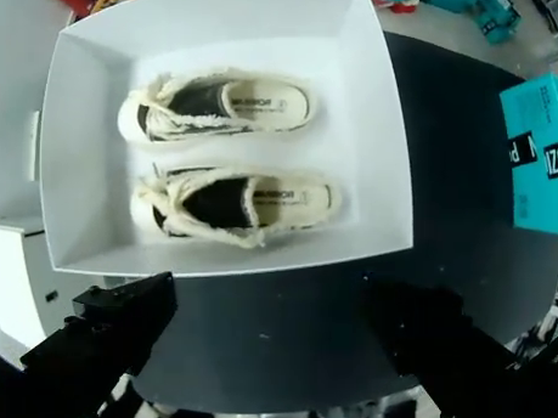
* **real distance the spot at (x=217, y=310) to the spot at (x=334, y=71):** 15.6 in
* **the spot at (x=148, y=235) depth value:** 13.3 in
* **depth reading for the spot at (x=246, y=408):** 14.9 in
